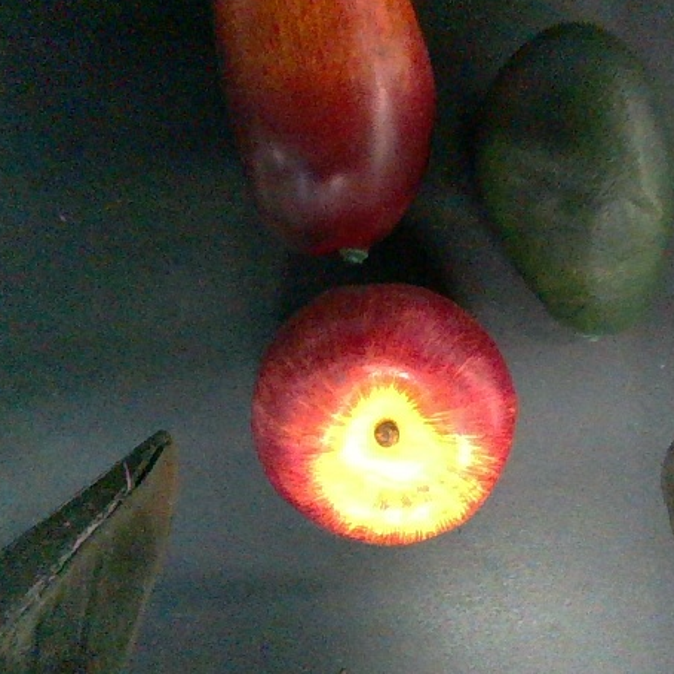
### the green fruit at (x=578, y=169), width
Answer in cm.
5.2 cm

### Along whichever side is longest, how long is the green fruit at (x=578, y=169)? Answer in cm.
9.4 cm

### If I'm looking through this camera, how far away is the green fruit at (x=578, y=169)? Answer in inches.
6.4 in

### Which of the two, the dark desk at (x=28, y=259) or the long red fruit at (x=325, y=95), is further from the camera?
The dark desk

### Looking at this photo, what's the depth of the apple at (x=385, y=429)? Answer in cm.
15.1 cm

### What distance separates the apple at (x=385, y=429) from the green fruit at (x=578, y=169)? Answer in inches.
3.5 in

